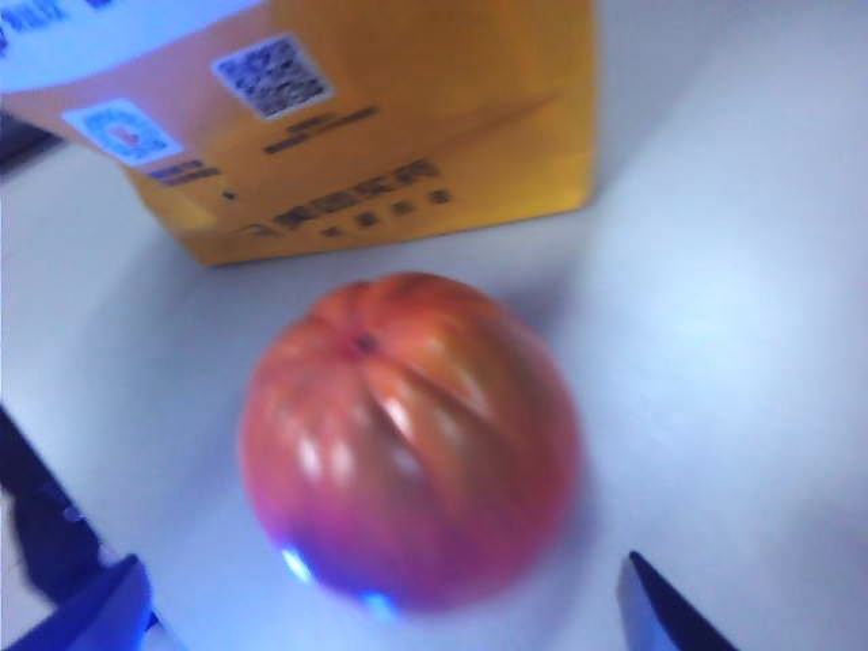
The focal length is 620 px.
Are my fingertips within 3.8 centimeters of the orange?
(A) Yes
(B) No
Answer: A
